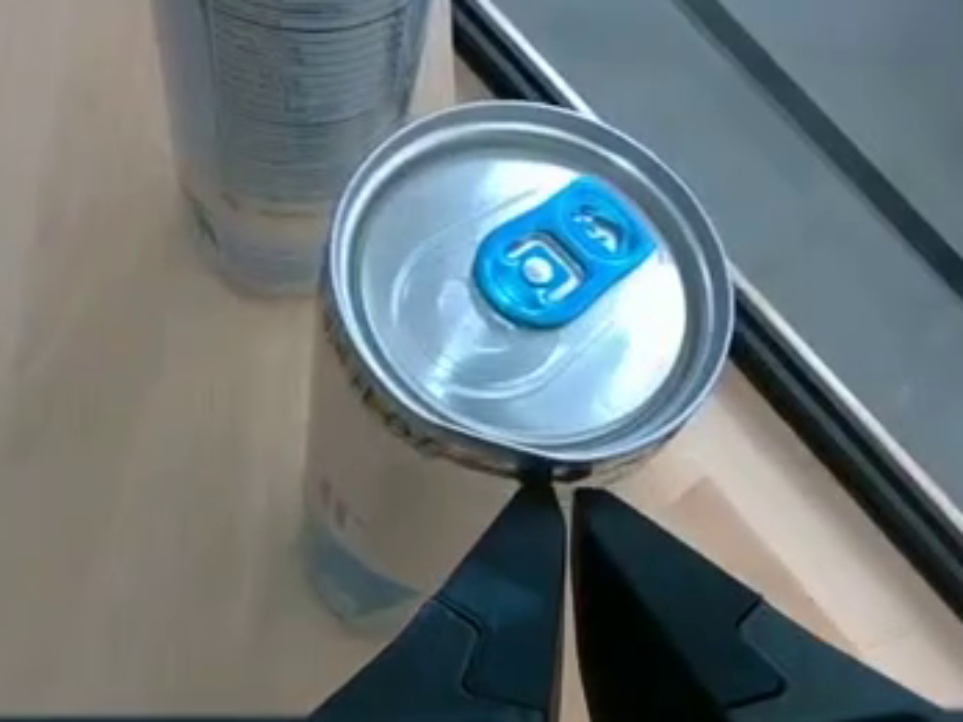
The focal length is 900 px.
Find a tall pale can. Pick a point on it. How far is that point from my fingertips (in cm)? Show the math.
Where the fingertips would meet: pixel (584, 530), depth ≈ 10.9 cm
Tall pale can: pixel (297, 56), depth ≈ 16.4 cm
Ahead = object depth - fingertip depth = 16.4 - 10.9 = 5.5 cm
Right of the fingertips ≈ -4.7 cm
Down from the fingertips ≈ -7.7 cm
Distance = √(ahead² + right² + down²) = √(5.5² + (-4.7)² + (-7.7)²) = 10.6 cm
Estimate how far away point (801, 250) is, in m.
1.57
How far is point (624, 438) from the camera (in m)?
0.11
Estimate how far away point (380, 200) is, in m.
0.12
